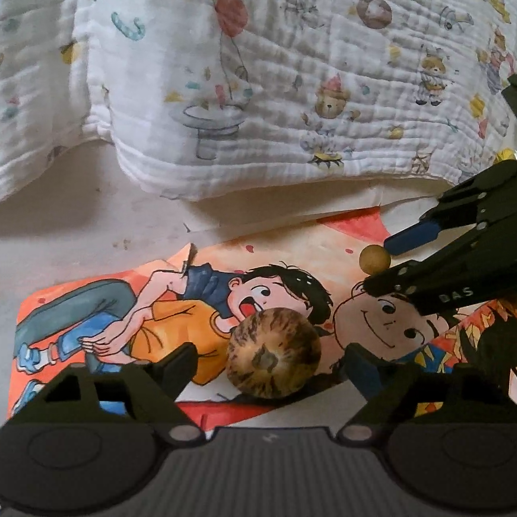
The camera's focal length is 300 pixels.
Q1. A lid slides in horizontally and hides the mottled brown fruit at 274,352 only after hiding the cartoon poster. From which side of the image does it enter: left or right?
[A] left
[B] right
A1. [A] left

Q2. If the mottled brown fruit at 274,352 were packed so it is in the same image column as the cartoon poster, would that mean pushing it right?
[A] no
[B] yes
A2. [A] no

